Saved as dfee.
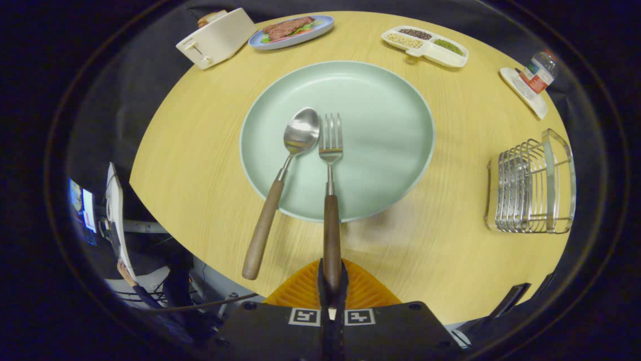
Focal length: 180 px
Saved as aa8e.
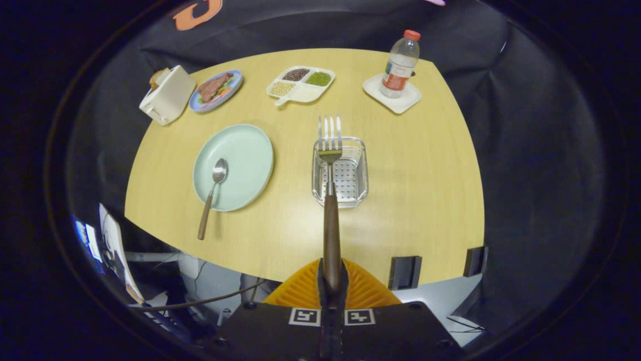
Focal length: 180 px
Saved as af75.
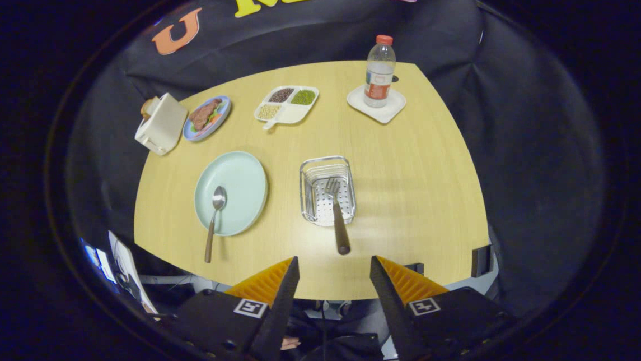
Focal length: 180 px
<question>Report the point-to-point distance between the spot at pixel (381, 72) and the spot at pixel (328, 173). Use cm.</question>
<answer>26.1</answer>
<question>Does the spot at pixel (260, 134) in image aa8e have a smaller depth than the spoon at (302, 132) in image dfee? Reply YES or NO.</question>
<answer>NO.</answer>
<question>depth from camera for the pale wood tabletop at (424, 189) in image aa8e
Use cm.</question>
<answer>30.5</answer>
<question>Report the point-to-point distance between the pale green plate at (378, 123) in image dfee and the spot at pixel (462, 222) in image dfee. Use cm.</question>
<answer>15.1</answer>
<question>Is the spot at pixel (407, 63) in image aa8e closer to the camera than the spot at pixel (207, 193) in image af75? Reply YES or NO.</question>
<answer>YES.</answer>
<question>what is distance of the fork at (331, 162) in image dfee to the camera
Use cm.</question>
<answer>17.0</answer>
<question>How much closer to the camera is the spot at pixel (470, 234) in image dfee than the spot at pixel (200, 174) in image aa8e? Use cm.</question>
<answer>20.8</answer>
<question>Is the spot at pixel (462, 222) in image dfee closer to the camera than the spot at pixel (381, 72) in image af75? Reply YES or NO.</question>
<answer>YES.</answer>
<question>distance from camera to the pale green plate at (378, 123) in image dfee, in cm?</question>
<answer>17.5</answer>
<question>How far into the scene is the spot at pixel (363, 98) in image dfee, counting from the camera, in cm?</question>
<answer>18.5</answer>
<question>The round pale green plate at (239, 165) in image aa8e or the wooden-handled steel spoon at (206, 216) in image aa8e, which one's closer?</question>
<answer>wooden-handled steel spoon</answer>
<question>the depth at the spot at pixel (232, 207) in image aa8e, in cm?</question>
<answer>31.0</answer>
